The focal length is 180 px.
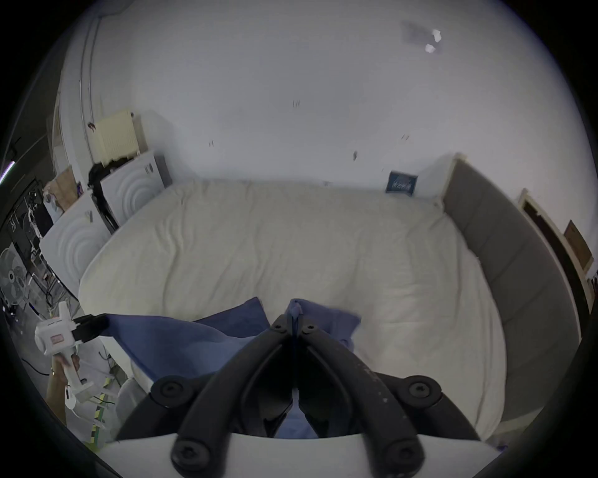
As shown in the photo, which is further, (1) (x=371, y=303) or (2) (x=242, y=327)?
(1) (x=371, y=303)

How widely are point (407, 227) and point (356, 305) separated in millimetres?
438

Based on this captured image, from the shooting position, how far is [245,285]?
49.6 cm

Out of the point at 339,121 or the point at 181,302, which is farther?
the point at 339,121

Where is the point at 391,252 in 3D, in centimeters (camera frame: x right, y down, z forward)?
(32.2, 4.5, 56.2)

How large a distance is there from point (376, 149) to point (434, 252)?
629mm

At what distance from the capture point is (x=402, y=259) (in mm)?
534

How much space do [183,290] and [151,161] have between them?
4.296 ft

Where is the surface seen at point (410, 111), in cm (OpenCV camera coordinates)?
(57.7, -66.5, 63.7)

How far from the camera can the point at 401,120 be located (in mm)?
688

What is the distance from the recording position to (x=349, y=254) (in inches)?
22.36

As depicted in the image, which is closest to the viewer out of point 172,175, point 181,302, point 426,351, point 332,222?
point 426,351

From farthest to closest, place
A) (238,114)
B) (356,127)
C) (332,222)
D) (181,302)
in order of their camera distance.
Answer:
(238,114) > (356,127) > (332,222) > (181,302)

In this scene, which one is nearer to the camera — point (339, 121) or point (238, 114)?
point (339, 121)

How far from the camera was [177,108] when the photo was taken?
0.871 m

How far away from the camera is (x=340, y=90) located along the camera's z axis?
26.68 inches

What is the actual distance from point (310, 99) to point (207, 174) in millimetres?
940

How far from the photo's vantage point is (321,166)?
99.3 centimetres

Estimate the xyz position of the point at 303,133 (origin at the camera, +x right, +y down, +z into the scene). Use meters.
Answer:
(0.026, -0.601, 0.885)

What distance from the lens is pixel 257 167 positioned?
1.097m

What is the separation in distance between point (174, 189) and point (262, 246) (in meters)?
0.977

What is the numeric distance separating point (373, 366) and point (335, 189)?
82.9cm

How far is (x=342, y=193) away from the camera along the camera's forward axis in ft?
2.940
